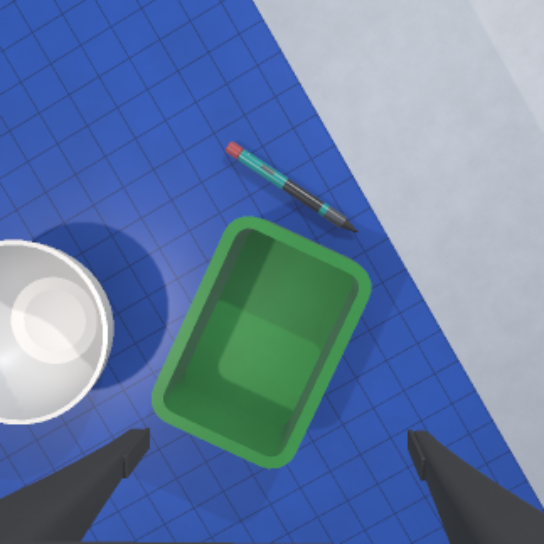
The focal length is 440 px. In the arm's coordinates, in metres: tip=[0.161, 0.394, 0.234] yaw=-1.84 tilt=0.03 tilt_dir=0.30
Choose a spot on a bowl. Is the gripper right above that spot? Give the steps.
Bowl: at (17, 330)
Going straight down, the gripper lands at: (303, 317)
Error right in the picture ≈ -0.205 m
Error up in the picture ≈ -0.011 m
Picture right, in the arm's axes = (cos(yaw), sin(yaw)) = (cos(-1.84), sin(-1.84)) = (-0.266, -0.964)
Picture up, in the arm's axes = (-sin(yaw), cos(yaw)) = (0.964, -0.266)
Move = error right × picture right + error up × picture up = -0.205 × (-0.266, -0.964) + (-0.011) × (0.964, -0.266) = (0.044, 0.201) m
New position = tip + move = (0.161, 0.394) + (0.044, 0.201) = (0.205, 0.595) m
Distance to move = √(0.044² + 0.201²) = 0.206 m
Lined up (within 0.02 m)? 0.206 ≥ 0.02, so no
